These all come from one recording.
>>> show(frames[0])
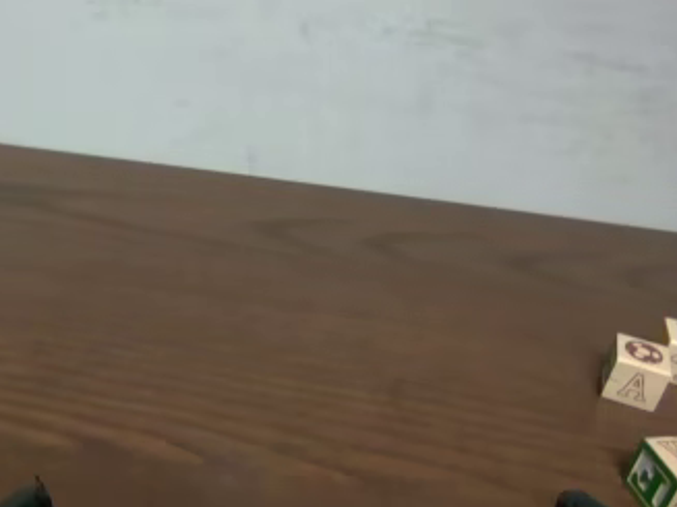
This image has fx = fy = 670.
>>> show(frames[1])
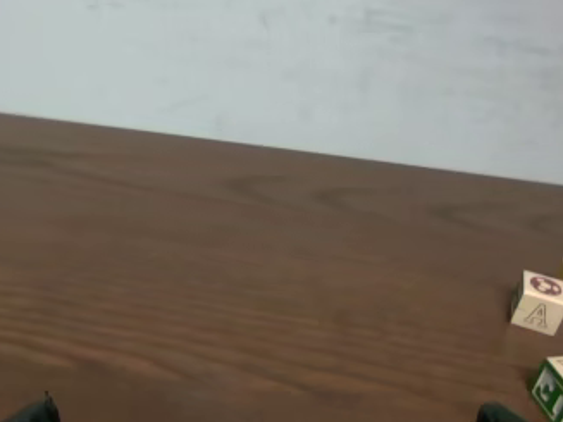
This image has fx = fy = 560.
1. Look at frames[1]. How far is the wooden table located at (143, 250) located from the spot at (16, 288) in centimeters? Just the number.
9
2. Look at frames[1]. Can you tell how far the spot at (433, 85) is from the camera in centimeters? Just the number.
58
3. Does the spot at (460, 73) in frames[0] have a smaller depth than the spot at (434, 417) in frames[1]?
no
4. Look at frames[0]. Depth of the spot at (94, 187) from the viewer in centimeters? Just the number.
55
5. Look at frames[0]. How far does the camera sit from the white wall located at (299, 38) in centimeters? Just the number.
56
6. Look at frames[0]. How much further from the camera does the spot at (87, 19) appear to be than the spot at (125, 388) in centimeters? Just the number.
20
